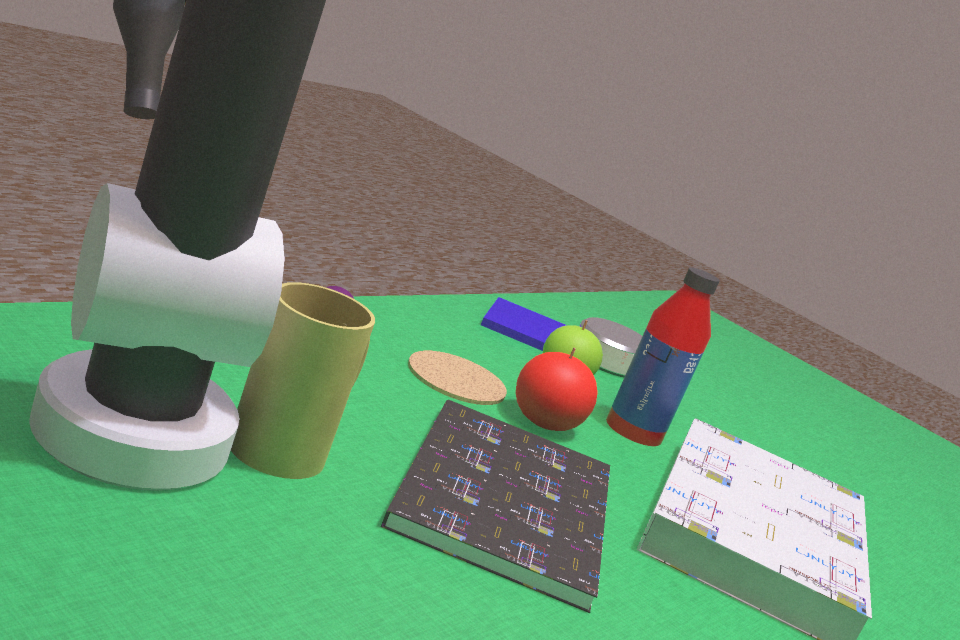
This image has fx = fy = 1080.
What's the length of the vector from the book at pixel (506,504) to point (951,436)? Give it in centimetres. Answer: 400.9 centimeters
Could you estimate how far the book at pixel (506,504) is from the camera? Give it in centimetres. Answer: 77.0 centimeters
What's the depth of point (540,571) in this frame? Give it in centimetres. Answer: 70.1 centimeters
For this image, is the camera closer to the tile at pixel (519,323) or not, when compared with point (125,119)? Reply YES or NO. Answer: YES
Tell me how far into the scene the bottle at pixel (664,362) sits, measured from the camera. Give it in centimetres. Answer: 98.2 centimeters
